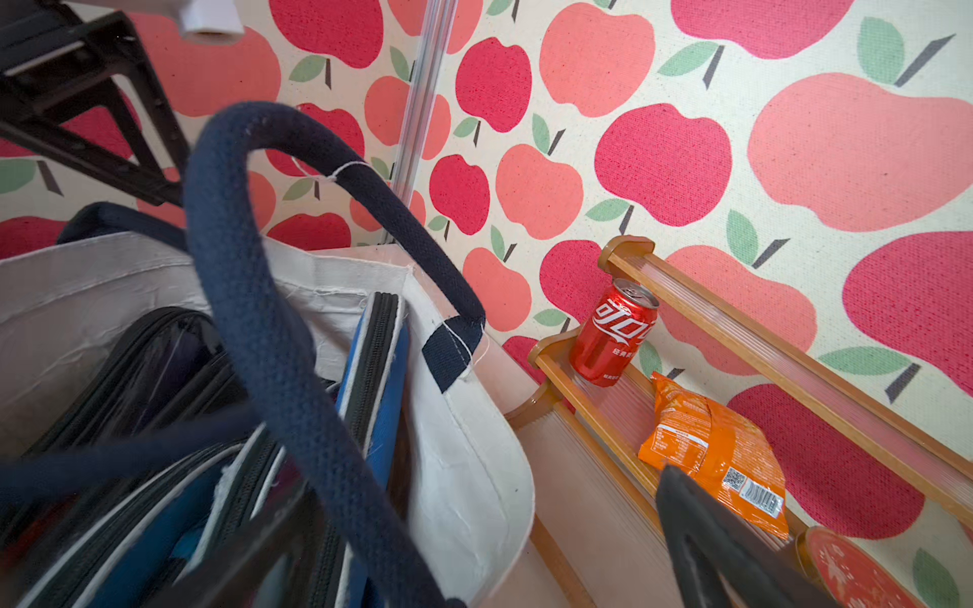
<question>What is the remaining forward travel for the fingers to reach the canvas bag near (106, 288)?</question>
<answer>It's 0.131 m.</answer>
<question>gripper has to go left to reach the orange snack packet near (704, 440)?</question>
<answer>No.</answer>
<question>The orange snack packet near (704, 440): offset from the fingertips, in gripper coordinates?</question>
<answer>You'd move 0.213 m right, 0.182 m down and 0.181 m forward.</answer>
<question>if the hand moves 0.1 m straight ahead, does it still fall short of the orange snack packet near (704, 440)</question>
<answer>Yes.</answer>
